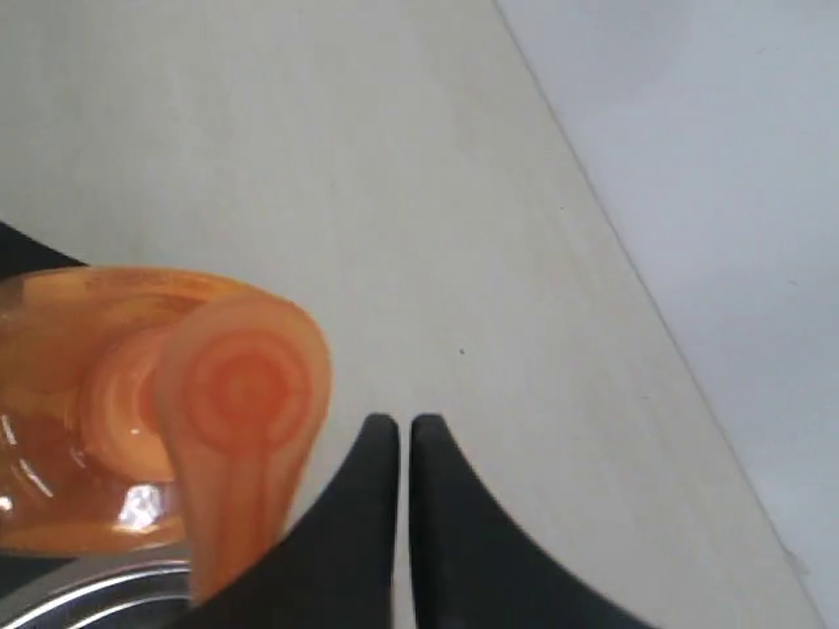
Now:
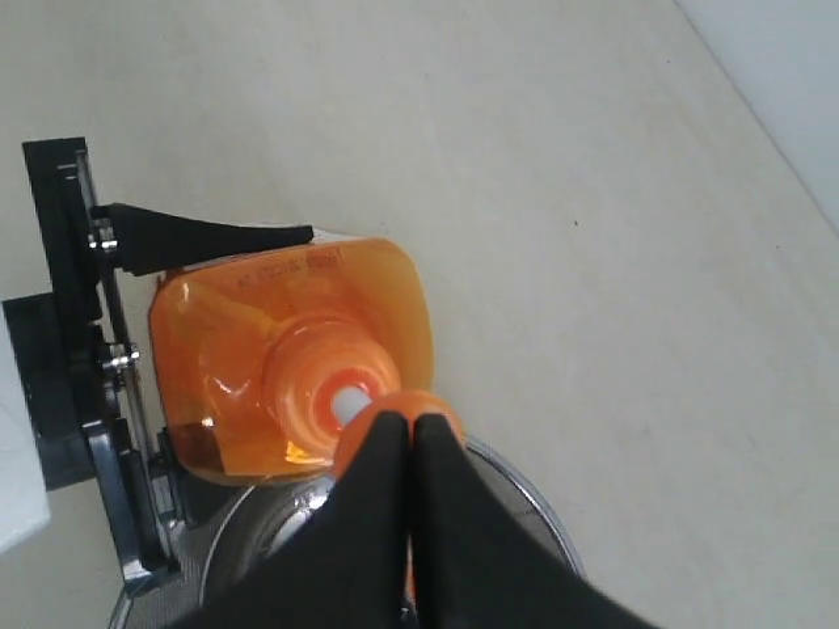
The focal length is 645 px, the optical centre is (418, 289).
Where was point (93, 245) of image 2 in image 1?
out of view
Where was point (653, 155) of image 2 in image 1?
[536, 294]
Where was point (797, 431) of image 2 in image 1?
[654, 593]
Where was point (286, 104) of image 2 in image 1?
[168, 190]
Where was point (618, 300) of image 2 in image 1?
[491, 438]
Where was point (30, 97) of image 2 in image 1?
out of view
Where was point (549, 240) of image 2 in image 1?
[430, 368]
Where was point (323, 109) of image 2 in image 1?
[208, 201]
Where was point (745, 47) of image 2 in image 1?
[623, 207]
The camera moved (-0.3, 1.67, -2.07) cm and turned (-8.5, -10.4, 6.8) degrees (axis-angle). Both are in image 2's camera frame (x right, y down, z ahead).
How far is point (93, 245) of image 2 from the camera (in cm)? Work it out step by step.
Match in image 1: out of view, so can't triangulate
Depth by eye ≈ 22.8 cm
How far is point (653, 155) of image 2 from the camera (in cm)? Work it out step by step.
Match in image 1: (536, 294)
Lens distortion: small
Without the rotation = (536, 294) rotated by (8.5, 10.4, -6.8) degrees = (659, 173)
Parallax in y = 173 − 155 = 18 px
Pixels from centre = 173 − 289 = -116 px
Depth = (focal length × move down − pixels from centre × move ahead) / parallax = (645 × 1.67 − (-116) × (-2.07)) / 18 = (1077.15 − 240.12) / 18 = 837.03 / 18 = 46.5 cm
